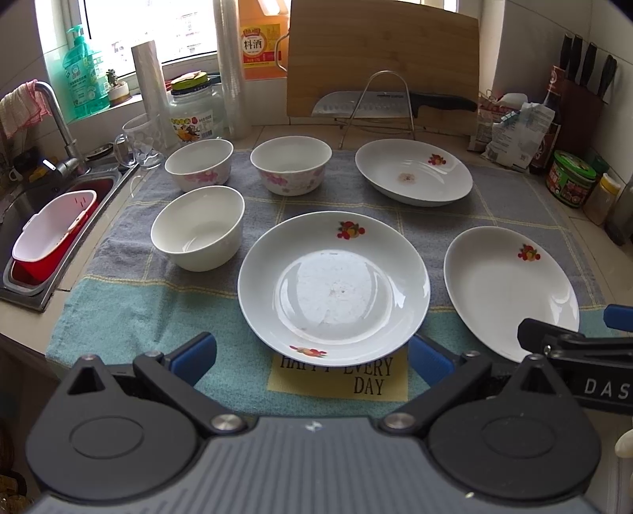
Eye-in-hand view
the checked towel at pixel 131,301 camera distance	298 mm.
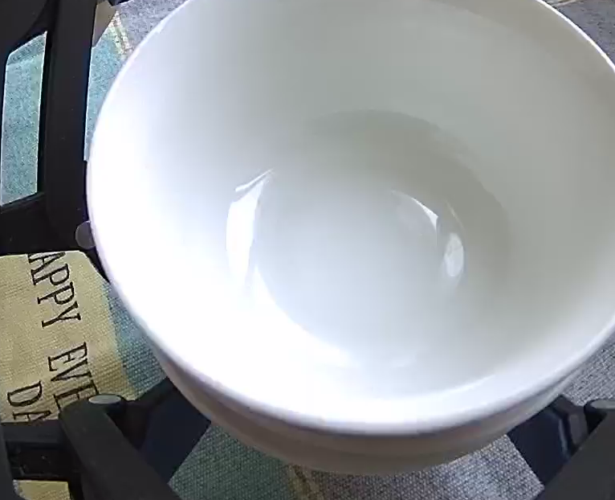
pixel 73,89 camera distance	128 mm.
